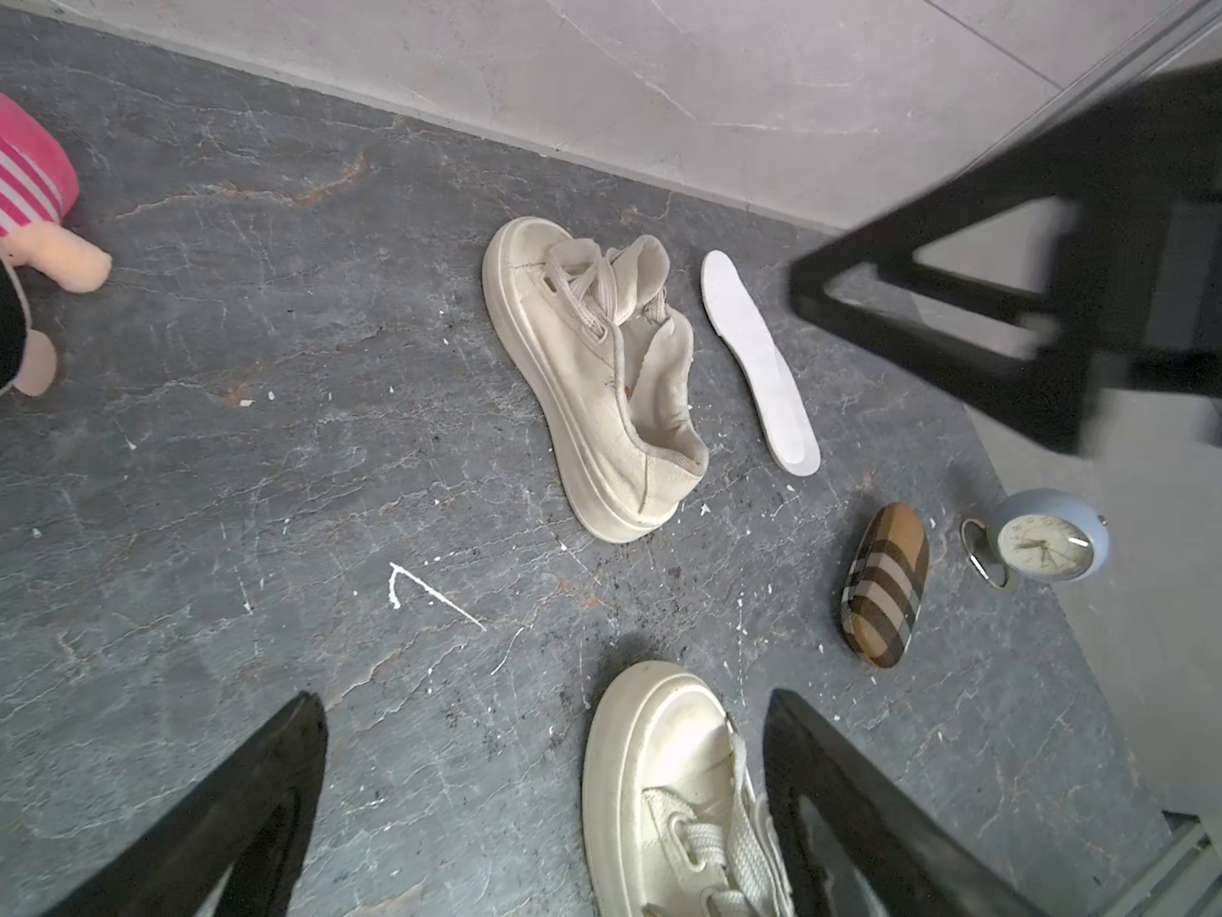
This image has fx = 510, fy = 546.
<question>how wide would u say the plaid case at (884, 583) is
I need it in mm. A rough figure will do. Leave out the unit.</question>
<answer>65</answer>
<question>the depth at the blue clock at (1045, 540) (mm)? A rough figure will do. Leave out the unit.</question>
<answer>517</answer>
<question>Let me know the depth of the plaid case at (884, 583). I need it in mm. A rough figure will do. Leave out the unit.</question>
<answer>428</answer>
<question>Quick one: depth of the white insole at (758, 360) (mm)? A rough figure will do. Leave out the unit.</question>
<answer>523</answer>
